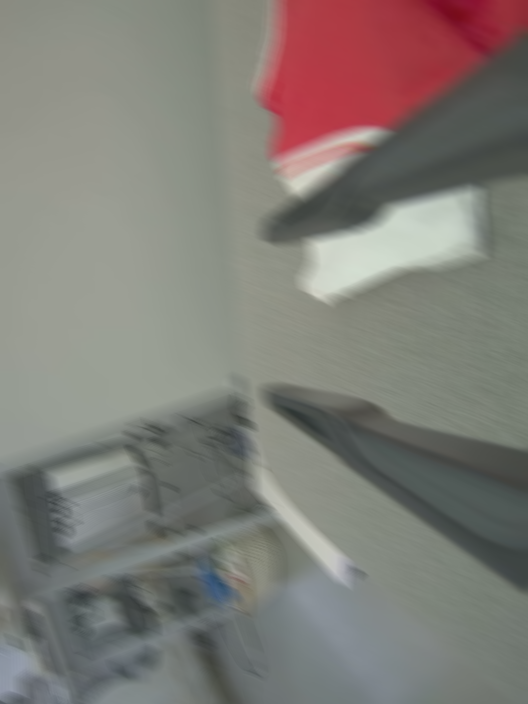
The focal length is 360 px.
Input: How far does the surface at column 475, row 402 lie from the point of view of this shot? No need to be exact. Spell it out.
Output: twenty-one centimetres
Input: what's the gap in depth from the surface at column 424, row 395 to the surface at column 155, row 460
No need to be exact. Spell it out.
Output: two hundred forty-five centimetres
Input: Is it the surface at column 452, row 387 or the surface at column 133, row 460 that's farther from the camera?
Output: the surface at column 133, row 460
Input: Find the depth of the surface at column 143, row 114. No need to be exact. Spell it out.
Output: fifty centimetres
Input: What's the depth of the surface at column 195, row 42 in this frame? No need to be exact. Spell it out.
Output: fifty-one centimetres
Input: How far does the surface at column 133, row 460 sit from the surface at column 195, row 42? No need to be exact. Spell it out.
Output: two hundred eighty-four centimetres
